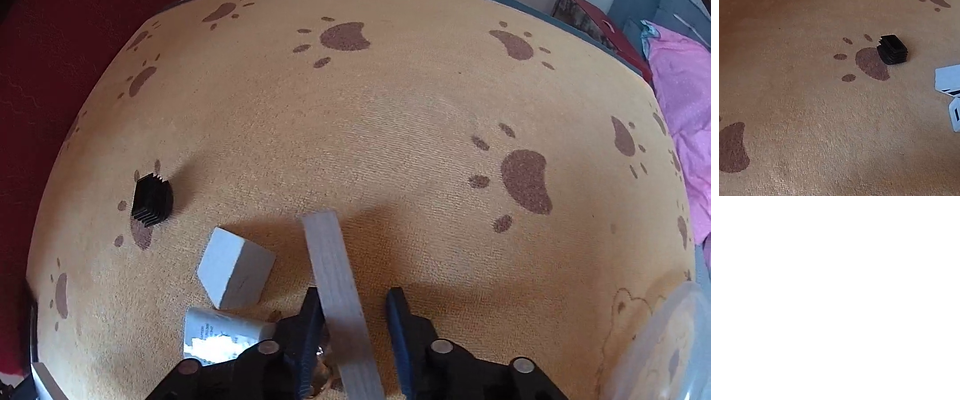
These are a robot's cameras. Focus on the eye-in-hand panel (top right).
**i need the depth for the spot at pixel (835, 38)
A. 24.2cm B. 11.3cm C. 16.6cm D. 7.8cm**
A.

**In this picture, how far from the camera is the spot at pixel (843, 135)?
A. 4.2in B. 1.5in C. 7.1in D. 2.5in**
C.

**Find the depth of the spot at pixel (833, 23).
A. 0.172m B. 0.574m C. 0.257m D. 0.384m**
C.

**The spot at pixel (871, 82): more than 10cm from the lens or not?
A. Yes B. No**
A.

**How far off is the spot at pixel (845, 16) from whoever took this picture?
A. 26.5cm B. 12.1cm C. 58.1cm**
A.

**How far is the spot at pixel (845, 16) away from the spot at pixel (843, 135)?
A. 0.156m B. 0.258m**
A.

